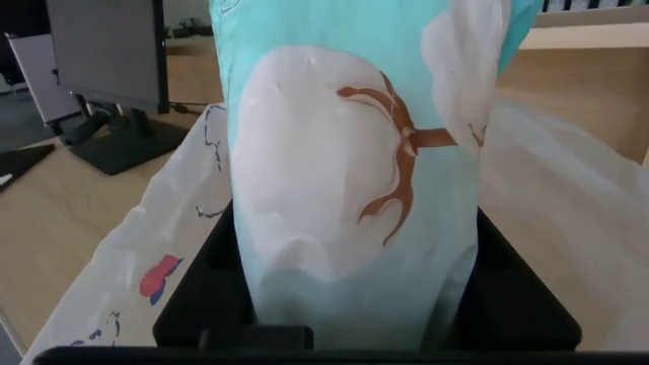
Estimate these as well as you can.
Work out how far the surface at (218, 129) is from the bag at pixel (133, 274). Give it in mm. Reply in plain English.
distance from the surface at (218, 129) to the bag at pixel (133, 274) is roughly 88 millimeters
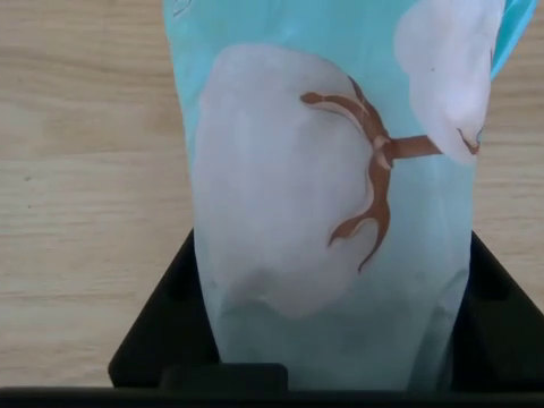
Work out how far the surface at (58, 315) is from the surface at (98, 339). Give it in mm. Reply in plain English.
distance from the surface at (58, 315) to the surface at (98, 339) is roughly 24 millimeters
